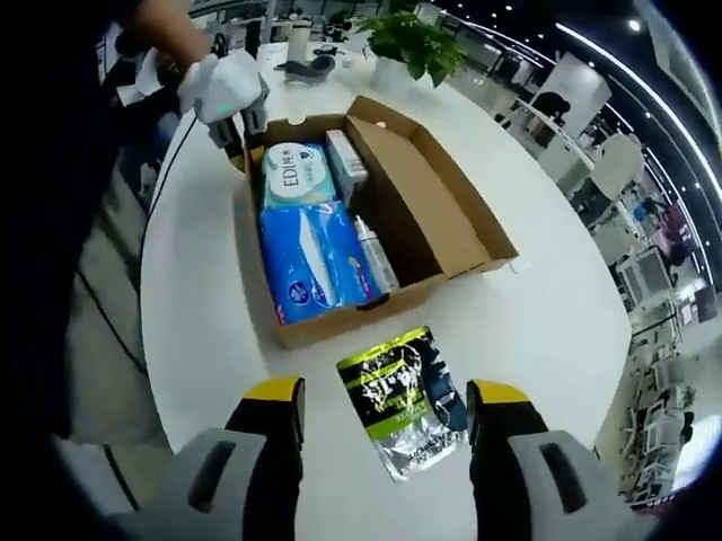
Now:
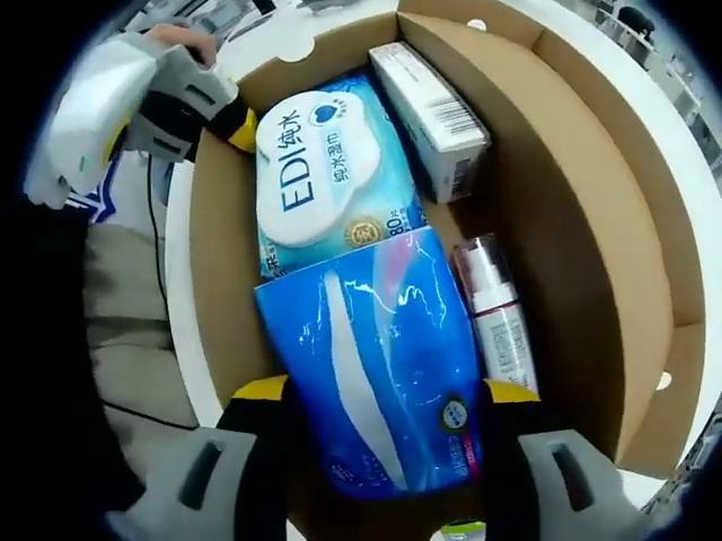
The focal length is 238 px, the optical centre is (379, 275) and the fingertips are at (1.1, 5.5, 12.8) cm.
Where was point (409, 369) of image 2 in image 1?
[335, 245]
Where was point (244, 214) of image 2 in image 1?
[251, 187]
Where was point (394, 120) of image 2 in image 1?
[329, 165]
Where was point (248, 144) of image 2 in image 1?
[259, 158]
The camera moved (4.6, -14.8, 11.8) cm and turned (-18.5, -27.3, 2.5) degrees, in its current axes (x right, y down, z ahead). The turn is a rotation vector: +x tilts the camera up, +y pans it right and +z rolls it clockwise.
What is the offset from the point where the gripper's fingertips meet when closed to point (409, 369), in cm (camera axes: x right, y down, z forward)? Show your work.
In image 1: (335, 245)
Lens distortion: small
Corrected for the turn = (335, 245) rotated by (18.5, 27.3, -2.5) degrees = (450, 157)
Disparity in y = 157 − 369 = -212 px
Pixels from centre = 157 − 275 = -118 px
Depth = (focal length × move down − pixels from centre × move ahead) / disparity = (238 × (-14.8) − (-118) × 11.8) / (-212) = (-3522.4 − (-1392.4)) / (-212) = -2130 / (-212) = 10.0 cm
Right of the camera ≈ 1.3 cm
Down from the camera ≈ 4.2 cm
From the fingertips = (right, down, depth) − fingertips = (1.3, 4.2, 10.0) − (1.1, 5.5, 12.8) = (0.2, -1.3, -2.8) cm
Between the fingers? maybe
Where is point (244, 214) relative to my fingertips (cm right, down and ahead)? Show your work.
In image 1: (251, 187)
Lens distortion: too large to triangulate
Depth ≈ 13.3 cm
Right of the camera ≈ -8.8 cm
Down from the camera ≈ -3.9 cm
From the fingertips = (right, down, depth) − fingertips = (-8.8, -3.9, 13.3) − (1.1, 5.5, 12.8) = (-9.9, -9.4, 0.5) cm
Between the fingers? no
